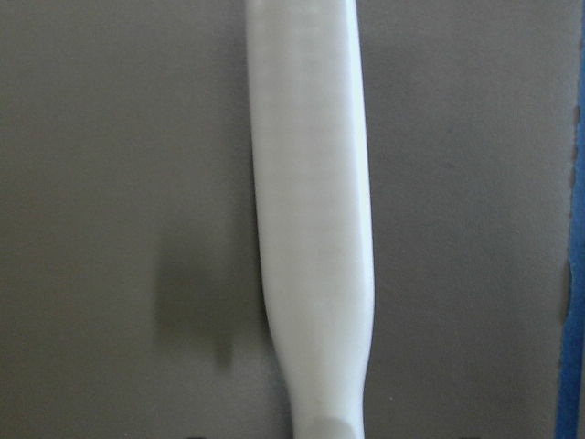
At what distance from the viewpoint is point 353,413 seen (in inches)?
6.26

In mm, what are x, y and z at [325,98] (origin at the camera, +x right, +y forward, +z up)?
(13, 165, 47)

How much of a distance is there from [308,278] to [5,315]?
0.515 ft

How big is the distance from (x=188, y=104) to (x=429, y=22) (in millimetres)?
124

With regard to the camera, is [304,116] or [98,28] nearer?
[304,116]

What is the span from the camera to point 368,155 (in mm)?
204

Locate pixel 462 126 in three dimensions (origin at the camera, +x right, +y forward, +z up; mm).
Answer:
(81, 203, 44)

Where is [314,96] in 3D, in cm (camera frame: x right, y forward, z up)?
(0.8, 16.4, 4.7)

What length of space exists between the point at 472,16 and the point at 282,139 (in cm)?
11.9

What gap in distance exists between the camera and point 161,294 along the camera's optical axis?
0.673 ft

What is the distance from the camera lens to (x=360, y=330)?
15.8 centimetres

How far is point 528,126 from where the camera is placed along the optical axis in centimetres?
20.2

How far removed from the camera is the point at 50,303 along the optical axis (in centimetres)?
20.7

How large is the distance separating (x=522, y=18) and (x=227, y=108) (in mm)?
150

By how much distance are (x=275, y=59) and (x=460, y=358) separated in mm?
159

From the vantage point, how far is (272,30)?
0.170 meters

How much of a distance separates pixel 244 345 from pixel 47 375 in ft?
0.320

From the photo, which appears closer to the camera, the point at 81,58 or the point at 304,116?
the point at 304,116

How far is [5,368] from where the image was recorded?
0.676 feet

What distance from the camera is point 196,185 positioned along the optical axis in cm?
20.6
